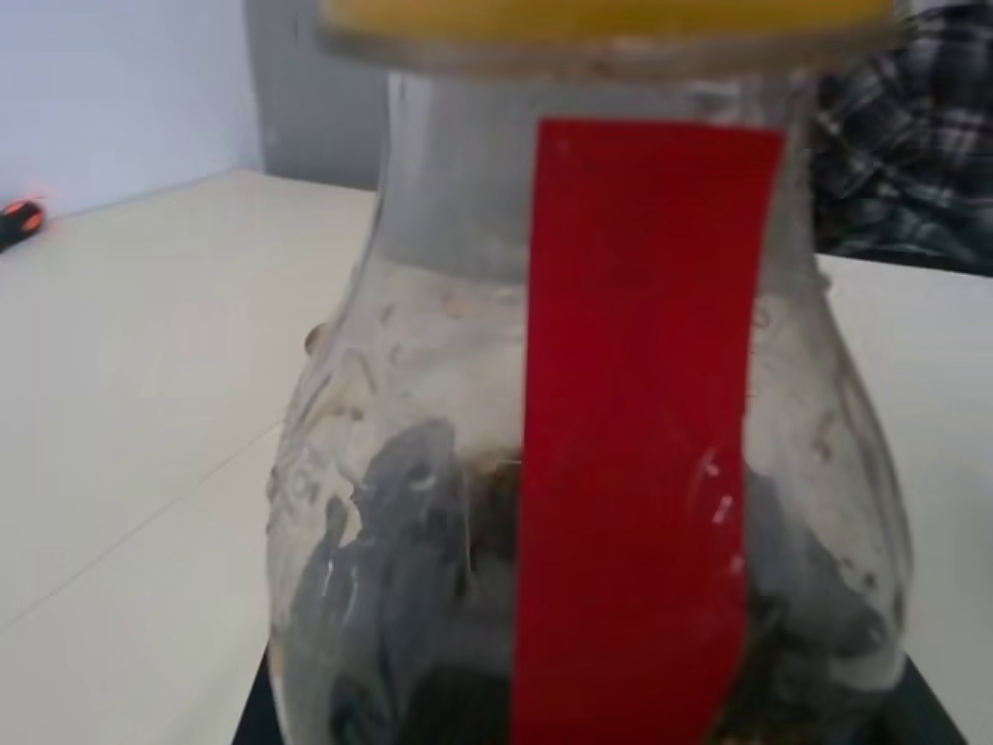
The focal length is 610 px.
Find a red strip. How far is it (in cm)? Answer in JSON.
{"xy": [649, 210], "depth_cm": 7.1}
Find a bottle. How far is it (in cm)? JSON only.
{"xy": [584, 495], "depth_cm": 6.4}
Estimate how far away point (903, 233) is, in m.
0.772
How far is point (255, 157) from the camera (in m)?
0.737
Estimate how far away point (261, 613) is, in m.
0.192
